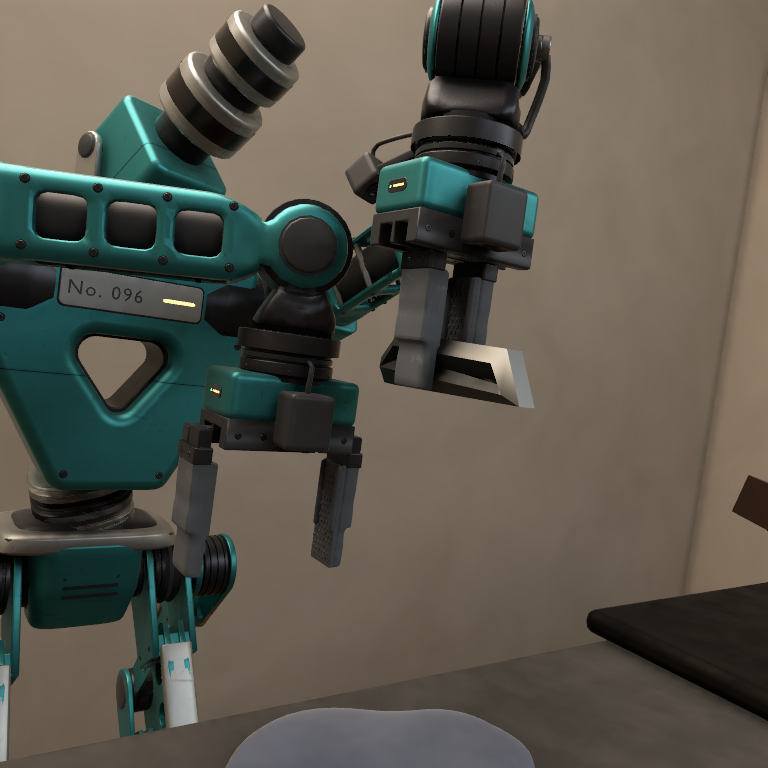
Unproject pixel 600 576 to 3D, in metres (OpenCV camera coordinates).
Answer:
(0.770, 0.684, 2.471)

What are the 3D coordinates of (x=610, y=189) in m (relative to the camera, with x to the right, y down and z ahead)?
(0.737, -0.633, 2.261)

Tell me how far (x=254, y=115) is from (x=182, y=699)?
26.79 inches

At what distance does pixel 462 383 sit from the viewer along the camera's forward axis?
408 mm

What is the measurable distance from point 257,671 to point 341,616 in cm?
25.5

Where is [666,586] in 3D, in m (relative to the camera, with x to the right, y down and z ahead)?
(1.105, 0.792, 2.718)

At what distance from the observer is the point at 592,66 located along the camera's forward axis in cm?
214.8

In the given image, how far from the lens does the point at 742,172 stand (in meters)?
2.684

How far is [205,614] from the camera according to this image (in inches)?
39.59

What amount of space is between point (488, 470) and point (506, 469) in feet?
0.248

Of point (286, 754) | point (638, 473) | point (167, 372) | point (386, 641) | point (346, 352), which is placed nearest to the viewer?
point (286, 754)

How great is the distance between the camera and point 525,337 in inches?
83.43

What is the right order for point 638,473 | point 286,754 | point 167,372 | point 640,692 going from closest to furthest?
point 286,754 < point 640,692 < point 167,372 < point 638,473

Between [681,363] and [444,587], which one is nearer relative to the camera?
[444,587]

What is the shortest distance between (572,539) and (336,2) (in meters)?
1.766

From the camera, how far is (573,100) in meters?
2.118

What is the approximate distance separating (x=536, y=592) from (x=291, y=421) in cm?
204.4

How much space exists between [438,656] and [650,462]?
42.95 inches

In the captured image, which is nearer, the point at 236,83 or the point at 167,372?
the point at 236,83

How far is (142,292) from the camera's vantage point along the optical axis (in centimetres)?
78.1

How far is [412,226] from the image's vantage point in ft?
1.311

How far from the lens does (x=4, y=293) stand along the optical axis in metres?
0.700

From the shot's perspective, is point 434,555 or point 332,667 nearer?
point 332,667
